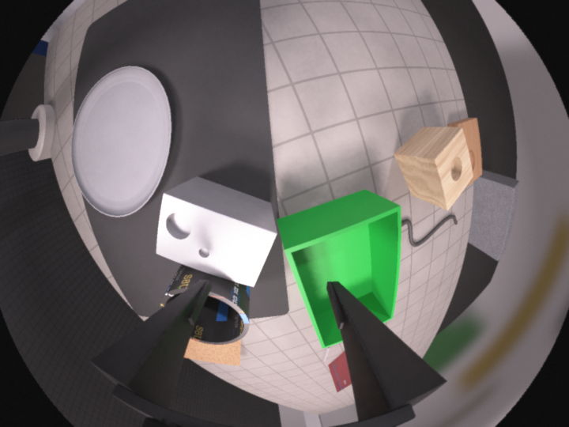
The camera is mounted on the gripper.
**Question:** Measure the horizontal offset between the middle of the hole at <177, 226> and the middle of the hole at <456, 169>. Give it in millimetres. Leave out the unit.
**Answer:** 248

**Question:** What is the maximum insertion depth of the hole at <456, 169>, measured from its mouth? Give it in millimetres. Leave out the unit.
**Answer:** 12

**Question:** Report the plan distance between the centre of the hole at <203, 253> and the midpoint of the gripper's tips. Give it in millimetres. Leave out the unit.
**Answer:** 42

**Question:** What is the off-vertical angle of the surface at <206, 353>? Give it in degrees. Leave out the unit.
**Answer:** 72

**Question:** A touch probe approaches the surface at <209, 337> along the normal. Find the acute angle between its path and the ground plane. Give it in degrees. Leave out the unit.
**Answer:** 1

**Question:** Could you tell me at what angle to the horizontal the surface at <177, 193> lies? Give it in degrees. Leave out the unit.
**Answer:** 90

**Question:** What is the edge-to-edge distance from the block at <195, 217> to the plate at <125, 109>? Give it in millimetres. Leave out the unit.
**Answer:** 31

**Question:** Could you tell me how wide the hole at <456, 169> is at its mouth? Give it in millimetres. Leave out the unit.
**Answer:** 25

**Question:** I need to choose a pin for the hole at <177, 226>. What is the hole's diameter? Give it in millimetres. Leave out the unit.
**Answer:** 19

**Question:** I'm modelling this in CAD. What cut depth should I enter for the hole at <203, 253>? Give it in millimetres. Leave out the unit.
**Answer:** 4

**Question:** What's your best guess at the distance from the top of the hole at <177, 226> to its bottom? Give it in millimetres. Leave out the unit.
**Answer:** 8

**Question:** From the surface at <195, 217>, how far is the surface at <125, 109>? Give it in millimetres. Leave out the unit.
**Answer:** 156

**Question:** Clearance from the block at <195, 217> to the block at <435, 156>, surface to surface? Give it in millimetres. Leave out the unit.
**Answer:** 148

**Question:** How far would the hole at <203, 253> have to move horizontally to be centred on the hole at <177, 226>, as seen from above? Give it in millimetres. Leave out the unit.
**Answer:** 25

